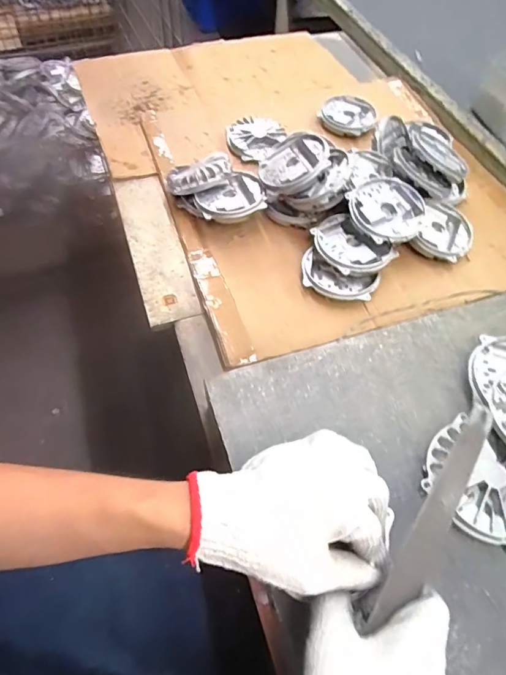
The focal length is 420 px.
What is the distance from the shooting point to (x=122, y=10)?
195.3 centimetres

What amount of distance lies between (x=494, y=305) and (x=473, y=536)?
0.284 m

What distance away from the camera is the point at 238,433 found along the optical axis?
1.378 feet

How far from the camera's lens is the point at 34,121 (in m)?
1.301

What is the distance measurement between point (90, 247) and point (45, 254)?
0.486 ft

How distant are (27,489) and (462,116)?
0.959m

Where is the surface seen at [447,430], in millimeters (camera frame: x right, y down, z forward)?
(190, 91, 414)

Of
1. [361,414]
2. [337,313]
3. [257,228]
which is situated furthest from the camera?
[257,228]

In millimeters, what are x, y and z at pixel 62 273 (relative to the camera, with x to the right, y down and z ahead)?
(-649, -218, 1444)

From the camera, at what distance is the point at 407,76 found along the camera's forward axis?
938mm

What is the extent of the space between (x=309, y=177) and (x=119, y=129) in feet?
1.440

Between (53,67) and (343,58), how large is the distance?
1030 millimetres

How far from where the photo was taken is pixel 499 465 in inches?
15.23

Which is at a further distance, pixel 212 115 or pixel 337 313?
pixel 212 115

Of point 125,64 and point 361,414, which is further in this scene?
point 125,64

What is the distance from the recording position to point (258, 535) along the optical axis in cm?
28.6

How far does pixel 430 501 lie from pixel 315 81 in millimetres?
911

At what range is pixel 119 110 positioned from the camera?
2.855ft

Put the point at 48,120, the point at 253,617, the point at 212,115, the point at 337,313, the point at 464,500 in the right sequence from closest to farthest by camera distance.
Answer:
the point at 464,500 → the point at 253,617 → the point at 337,313 → the point at 212,115 → the point at 48,120

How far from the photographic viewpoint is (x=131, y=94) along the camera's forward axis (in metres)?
0.890

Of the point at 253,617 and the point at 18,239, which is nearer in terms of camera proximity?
the point at 253,617

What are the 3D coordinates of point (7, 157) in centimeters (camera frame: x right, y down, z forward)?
(-75.7, -55.7, 131.1)

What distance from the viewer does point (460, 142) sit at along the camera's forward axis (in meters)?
0.811
